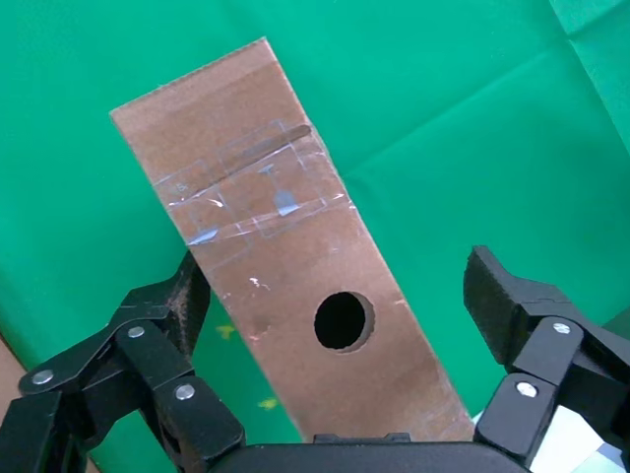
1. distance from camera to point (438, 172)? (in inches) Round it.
Its depth is about 10 in.
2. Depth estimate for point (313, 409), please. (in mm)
Estimated at 131 mm.
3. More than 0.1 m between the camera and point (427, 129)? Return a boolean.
true
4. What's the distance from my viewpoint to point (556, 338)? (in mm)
About 106 mm.
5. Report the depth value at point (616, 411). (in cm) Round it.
Around 10 cm.
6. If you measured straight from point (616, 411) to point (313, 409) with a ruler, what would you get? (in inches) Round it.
Estimated: 3 in.
